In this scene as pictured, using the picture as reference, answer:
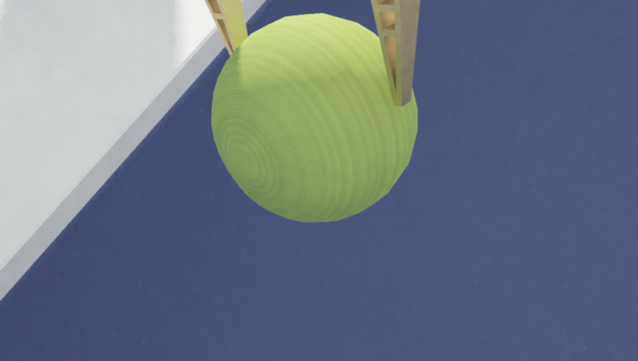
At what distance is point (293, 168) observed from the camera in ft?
0.877

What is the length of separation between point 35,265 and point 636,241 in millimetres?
965

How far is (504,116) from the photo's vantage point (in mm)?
1287

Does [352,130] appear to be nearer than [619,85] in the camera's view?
Yes

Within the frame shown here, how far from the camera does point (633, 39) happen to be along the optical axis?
1339mm

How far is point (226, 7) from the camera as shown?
0.310m

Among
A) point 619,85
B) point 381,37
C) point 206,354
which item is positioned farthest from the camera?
point 619,85

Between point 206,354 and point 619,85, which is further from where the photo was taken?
point 619,85

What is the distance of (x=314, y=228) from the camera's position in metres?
1.219

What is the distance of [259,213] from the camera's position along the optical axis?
1.235 meters

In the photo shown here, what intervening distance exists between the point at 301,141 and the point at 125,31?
36.5 centimetres

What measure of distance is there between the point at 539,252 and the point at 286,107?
996 millimetres

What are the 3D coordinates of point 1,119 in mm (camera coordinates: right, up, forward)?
(-235, 45, 553)

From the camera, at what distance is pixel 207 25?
580 millimetres

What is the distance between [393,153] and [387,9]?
0.056 meters

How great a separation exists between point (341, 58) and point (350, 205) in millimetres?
56

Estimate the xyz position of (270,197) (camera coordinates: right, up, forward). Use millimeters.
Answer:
(-18, -6, 282)

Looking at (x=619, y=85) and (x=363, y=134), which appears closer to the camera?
(x=363, y=134)

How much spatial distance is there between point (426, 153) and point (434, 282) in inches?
8.91

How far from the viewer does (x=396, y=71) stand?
25.9 centimetres

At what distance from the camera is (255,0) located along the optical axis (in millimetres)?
607

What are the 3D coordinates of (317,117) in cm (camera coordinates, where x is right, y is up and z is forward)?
(0.0, 2.2, 26.0)

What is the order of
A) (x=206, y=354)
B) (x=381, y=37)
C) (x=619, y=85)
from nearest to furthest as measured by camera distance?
(x=381, y=37)
(x=206, y=354)
(x=619, y=85)
